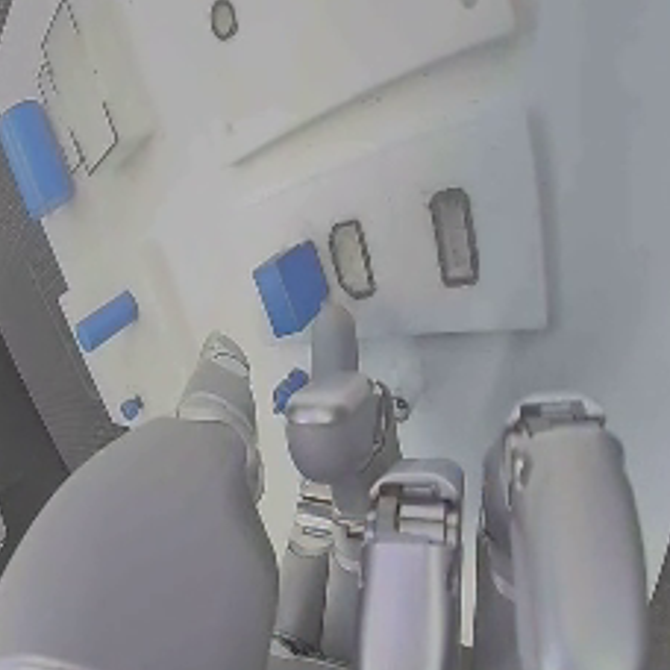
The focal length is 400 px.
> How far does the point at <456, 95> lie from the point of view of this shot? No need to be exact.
108 mm
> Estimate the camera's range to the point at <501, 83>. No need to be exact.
100 mm
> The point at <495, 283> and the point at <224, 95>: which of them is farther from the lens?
the point at <224, 95>
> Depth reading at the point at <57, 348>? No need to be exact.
361 mm
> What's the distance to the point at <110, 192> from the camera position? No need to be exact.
206 mm
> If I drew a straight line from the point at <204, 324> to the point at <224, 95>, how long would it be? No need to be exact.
98 mm
